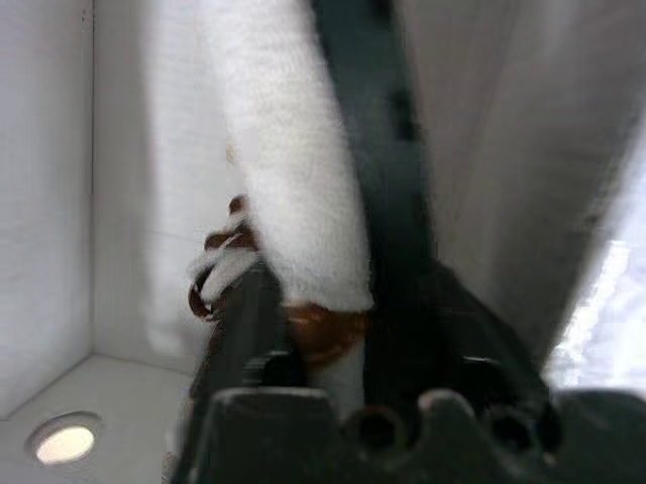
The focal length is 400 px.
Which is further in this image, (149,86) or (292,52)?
(149,86)

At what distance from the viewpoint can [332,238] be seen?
61 mm

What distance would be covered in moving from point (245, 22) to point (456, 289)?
5.7 cm

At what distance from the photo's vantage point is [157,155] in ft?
0.731

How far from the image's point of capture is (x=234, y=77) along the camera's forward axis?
0.060 meters

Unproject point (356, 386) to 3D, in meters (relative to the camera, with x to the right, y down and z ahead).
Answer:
(0.006, 0.024, 0.067)

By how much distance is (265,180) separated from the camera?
6.2cm

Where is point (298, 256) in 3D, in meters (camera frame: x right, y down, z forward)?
(-0.003, 0.002, 0.062)

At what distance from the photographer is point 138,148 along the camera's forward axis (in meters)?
0.224

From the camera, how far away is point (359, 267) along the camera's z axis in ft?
0.202

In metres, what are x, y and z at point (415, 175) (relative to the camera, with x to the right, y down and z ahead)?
(0.014, -0.010, 0.060)

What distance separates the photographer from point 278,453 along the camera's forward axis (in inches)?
2.00

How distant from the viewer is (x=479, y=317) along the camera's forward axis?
0.227 feet

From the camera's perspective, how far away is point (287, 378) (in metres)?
0.061

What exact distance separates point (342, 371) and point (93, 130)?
22.3 centimetres

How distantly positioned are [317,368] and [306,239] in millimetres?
22

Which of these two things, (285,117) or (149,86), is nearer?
(285,117)

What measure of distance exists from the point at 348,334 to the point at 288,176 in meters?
0.027

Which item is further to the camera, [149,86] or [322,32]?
[149,86]
